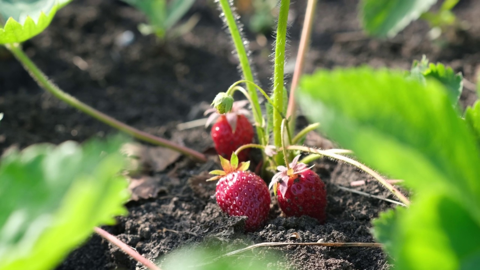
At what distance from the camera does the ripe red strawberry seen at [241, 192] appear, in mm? 303
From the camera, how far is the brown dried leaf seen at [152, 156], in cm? 39.2
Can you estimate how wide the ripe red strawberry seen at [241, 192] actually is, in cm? 2.2
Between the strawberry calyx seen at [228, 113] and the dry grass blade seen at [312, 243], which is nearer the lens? dry grass blade
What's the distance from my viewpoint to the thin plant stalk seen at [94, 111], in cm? 37.5
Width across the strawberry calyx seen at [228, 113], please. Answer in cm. 2.0
